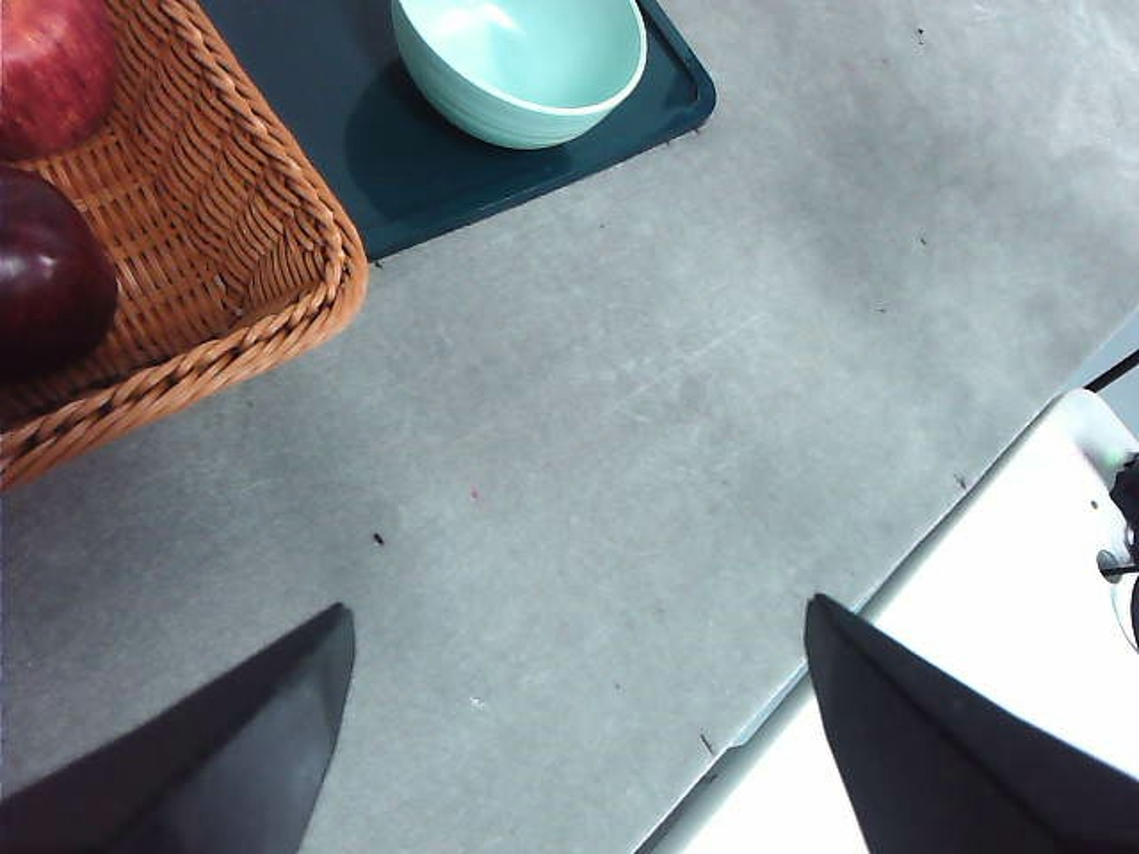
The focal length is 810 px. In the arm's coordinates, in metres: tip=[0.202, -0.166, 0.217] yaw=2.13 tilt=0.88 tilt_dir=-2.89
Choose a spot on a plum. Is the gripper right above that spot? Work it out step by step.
Plum: pixel (43, 269)
Where the gripper would land: (395, 746)
Offset right in the image ≈ -0.126 m
Offset up in the image ≈ 0.120 m
Image right, in the arm's axes = (cos(yaw), sin(yaw)) = (cos(2.13), sin(2.13)) = (-0.531, 0.848)
Image up, in the arm's axes = (-sin(yaw), cos(yaw)) = (-0.848, -0.531)
Move = offset right × image right + offset up × image up = -0.126 × (-0.531, 0.848) + 0.120 × (-0.848, -0.531) = (-0.035, -0.171) m
New position = tip + move = (0.202, -0.166) + (-0.035, -0.171) = (0.167, -0.337) m
Distance to move = √((-0.035)² + (-0.171)²) = 0.175 m
Lined up (within 0.02 m)? 0.175 ≥ 0.02, so no
